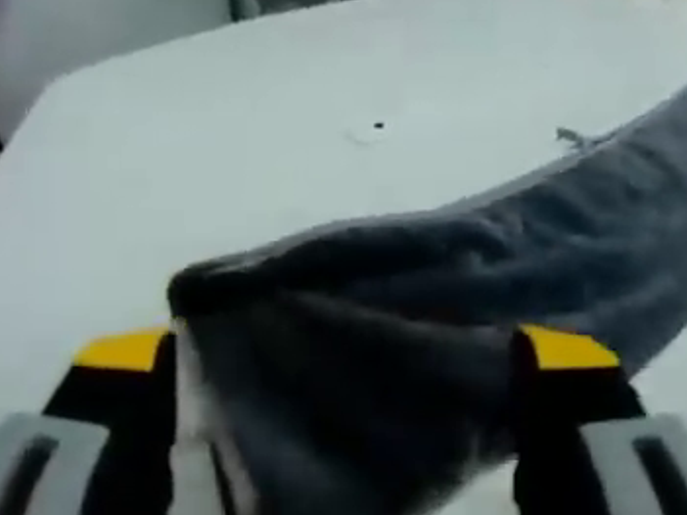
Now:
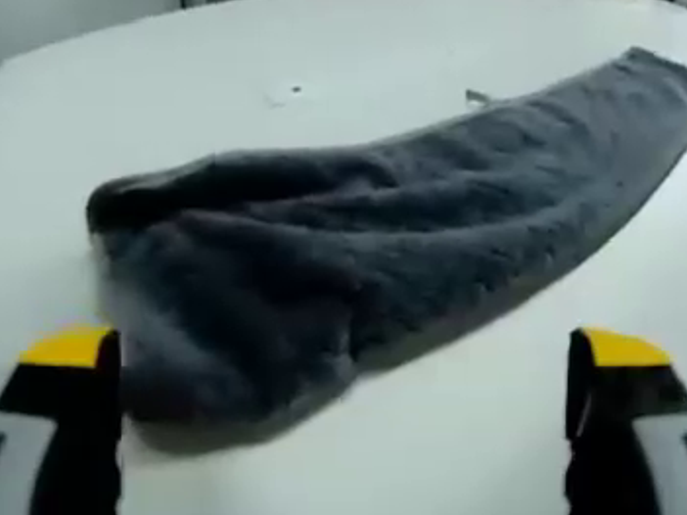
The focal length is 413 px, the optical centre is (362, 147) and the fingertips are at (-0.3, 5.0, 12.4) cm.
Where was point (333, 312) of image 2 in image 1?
[457, 413]
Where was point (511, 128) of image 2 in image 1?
[615, 180]
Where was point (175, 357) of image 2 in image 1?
[287, 471]
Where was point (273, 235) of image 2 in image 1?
[384, 324]
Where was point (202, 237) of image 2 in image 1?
[304, 328]
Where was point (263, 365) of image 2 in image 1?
[381, 475]
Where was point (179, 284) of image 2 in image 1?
[283, 385]
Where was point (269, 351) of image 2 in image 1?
[387, 459]
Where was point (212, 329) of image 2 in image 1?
[324, 436]
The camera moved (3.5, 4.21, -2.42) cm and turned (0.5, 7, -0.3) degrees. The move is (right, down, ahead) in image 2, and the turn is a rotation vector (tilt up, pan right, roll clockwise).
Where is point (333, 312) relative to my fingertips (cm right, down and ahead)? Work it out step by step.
Same point in image 1: (457, 413)
Lens distortion: too large to triangulate
Depth by eye ≈ 15.9 cm
Right of the camera ≈ -1.2 cm
Down from the camera ≈ 6.7 cm
From the fingertips = (right, down, depth) − fingertips = (-1.2, 6.7, 15.9) − (-0.3, 5.0, 12.4) = (-0.9, 1.7, 3.5) cm
Between the fingers? no
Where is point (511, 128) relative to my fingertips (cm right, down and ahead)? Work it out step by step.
Same point in image 1: (615, 180)
Lens distortion: too large to triangulate
Depth by eye ≈ 32.4 cm
Right of the camera ≈ 12.3 cm
Down from the camera ≈ -1.6 cm
From the fingertips = (right, down, depth) − fingertips = (12.3, -1.6, 32.4) − (-0.3, 5.0, 12.4) = (12.6, -6.6, 20.0) cm
Between the fingers? no
